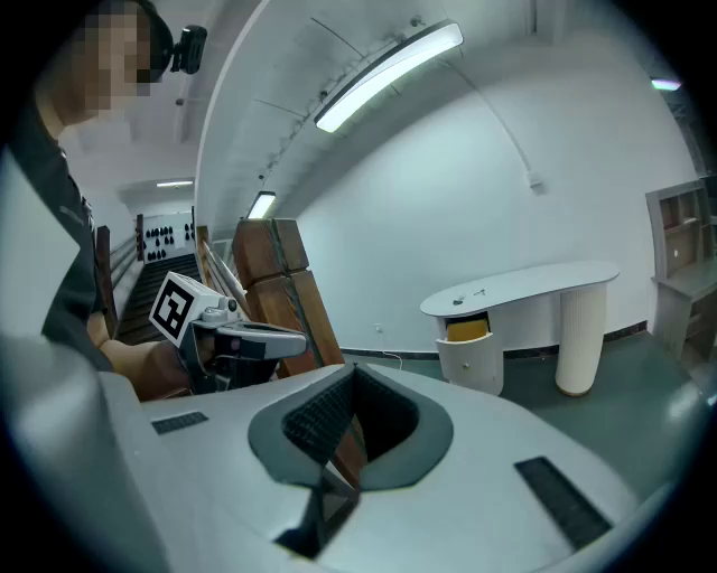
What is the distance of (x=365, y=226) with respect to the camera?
170.7 centimetres

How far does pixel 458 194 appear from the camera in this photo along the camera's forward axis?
1.104 m

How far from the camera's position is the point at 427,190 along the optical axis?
48.91 inches

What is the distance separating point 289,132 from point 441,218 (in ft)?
5.470

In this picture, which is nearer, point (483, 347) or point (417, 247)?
point (483, 347)

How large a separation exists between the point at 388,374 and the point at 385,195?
166.7 cm

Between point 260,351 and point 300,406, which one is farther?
point 260,351

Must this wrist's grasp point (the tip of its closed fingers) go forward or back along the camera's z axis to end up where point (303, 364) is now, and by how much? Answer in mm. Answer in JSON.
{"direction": "forward", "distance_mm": 262}

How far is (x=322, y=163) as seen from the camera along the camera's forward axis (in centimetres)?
182.7

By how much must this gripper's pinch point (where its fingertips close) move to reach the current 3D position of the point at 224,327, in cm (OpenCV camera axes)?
(-16.8, 0.2, 7.6)

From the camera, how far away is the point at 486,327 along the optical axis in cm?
79.4

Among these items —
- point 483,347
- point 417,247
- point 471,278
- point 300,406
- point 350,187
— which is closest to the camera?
point 300,406

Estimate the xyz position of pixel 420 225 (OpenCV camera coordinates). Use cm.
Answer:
(52.8, -51.2, 136.8)

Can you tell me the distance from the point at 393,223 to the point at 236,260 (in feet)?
4.575

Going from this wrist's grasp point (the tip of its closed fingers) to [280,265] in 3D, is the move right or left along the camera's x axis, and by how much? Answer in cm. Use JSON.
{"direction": "left", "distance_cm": 18.2}

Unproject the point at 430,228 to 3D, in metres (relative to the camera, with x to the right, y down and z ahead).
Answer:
(0.599, -0.470, 1.322)

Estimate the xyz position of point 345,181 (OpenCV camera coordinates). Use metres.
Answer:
(-0.151, -1.139, 1.700)

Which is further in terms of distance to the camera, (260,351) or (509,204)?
(509,204)

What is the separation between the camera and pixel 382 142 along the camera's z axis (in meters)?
1.322

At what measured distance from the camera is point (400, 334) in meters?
1.795

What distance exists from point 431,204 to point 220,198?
246.1cm

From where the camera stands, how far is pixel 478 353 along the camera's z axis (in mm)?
589

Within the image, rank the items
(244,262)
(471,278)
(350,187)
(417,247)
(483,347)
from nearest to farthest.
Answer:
(244,262)
(483,347)
(471,278)
(417,247)
(350,187)

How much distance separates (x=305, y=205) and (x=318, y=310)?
2239 mm

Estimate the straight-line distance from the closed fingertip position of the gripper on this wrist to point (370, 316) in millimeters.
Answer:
1925

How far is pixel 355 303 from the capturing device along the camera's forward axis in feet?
6.880

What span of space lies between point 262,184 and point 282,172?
0.954 ft
